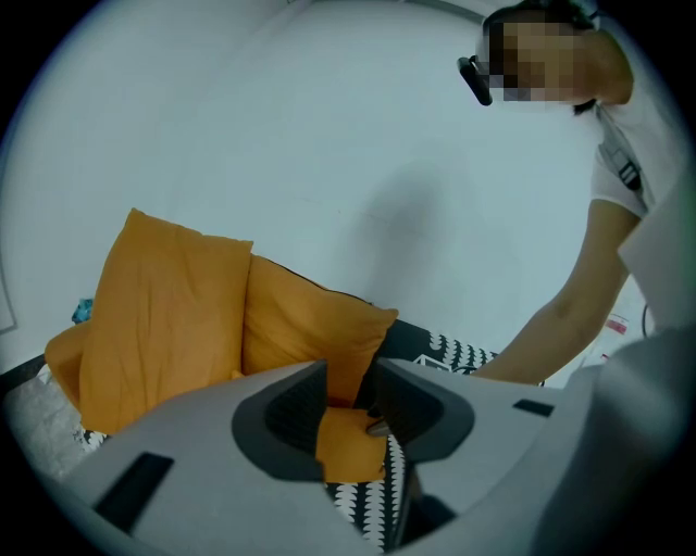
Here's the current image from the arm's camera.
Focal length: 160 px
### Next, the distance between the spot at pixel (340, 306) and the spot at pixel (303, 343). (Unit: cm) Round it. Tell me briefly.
approx 13 centimeters

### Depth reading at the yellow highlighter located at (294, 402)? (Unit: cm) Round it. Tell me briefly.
There isn't a yellow highlighter in this view.

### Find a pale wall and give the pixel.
(326, 131)

